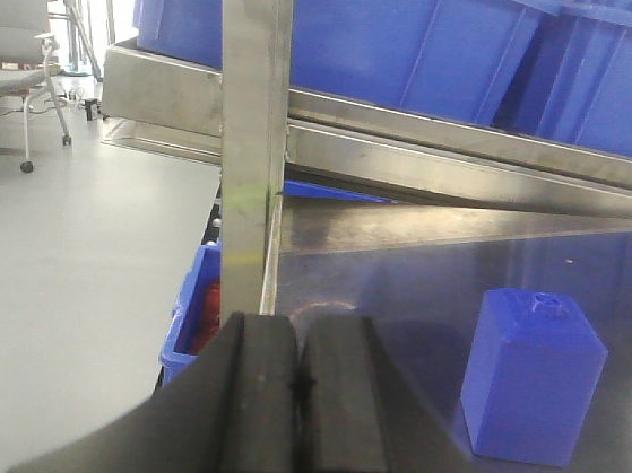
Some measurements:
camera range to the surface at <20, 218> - 85 inches.
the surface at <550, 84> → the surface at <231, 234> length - 16 inches.
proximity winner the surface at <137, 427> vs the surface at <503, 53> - The surface at <137, 427>.
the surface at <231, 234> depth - 23 inches.
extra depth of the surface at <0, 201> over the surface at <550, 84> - 64 inches.
